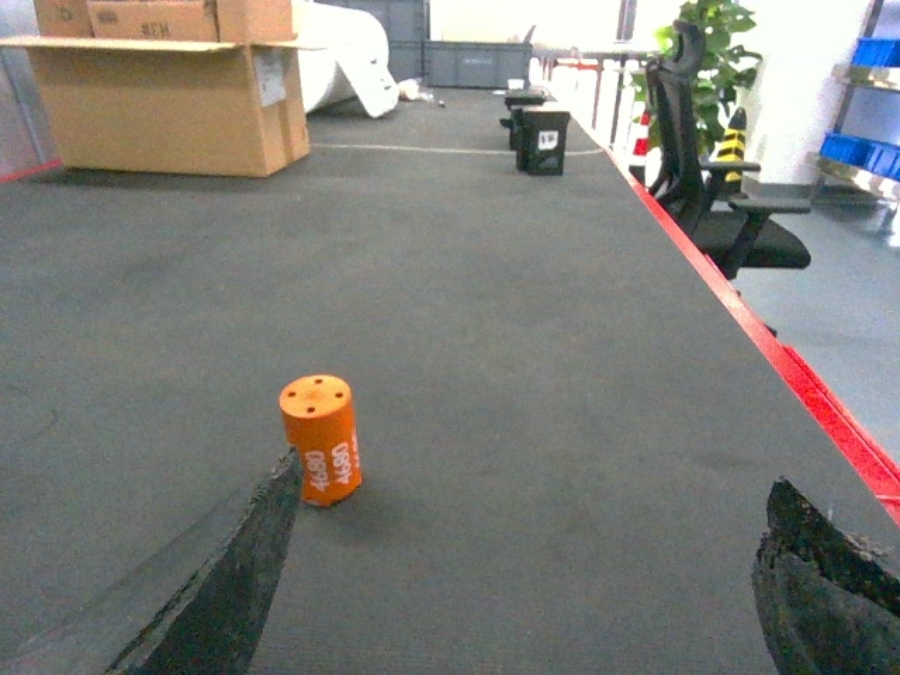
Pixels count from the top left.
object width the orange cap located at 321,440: 4.0cm.
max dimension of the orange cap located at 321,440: 8.7cm.
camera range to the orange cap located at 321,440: 35.4cm.
